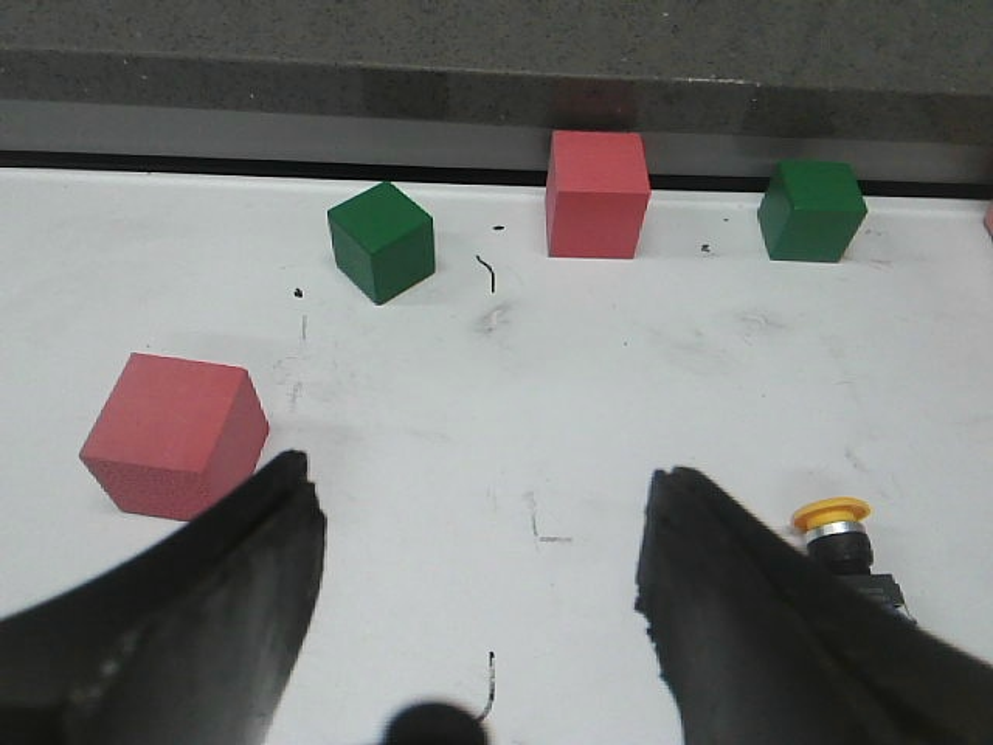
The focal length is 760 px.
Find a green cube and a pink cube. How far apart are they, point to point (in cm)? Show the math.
Green cube: at (380, 232), depth ≈ 45.7 cm
Pink cube: at (598, 190), depth ≈ 47.0 cm
Difference in the image plane ≈ 13.5 cm
Depth difference = 47.0 − 45.7 = 1.3 cm
Straight-line distance = √(difference in the image plane² + depth difference²) = √(13.5² + 1.3²) = 13.6 cm
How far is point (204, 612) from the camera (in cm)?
7.8
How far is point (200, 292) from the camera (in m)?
0.484
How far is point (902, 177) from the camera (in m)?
0.562
